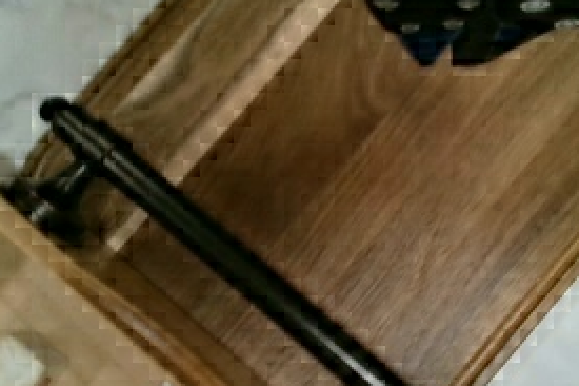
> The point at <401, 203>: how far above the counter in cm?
1.9
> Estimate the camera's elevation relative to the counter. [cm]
41.9
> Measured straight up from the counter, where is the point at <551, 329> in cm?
0.0
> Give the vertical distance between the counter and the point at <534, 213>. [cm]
2.2
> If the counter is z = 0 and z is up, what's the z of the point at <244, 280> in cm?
8.7
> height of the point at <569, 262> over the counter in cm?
2.2
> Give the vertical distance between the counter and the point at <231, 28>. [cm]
1.8
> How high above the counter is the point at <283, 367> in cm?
1.6
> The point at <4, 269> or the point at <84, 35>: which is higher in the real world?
point at <4, 269>
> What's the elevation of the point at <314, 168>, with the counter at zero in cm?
1.6
